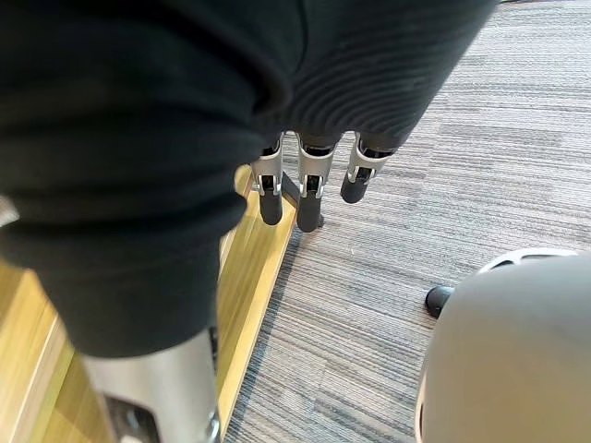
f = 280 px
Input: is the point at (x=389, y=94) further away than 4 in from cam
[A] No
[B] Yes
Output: A
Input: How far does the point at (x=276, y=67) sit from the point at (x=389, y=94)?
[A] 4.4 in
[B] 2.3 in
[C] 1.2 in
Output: C
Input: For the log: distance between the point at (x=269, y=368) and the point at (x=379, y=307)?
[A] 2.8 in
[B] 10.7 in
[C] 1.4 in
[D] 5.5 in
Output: B
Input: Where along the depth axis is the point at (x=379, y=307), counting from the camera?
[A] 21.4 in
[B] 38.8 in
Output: A
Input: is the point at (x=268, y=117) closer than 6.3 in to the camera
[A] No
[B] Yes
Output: B
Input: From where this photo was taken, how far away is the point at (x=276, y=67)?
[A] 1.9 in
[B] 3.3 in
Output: A
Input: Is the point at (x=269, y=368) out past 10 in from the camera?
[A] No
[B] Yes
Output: B
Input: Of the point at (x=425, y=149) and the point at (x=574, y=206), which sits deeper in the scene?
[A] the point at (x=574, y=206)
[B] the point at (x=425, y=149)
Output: B
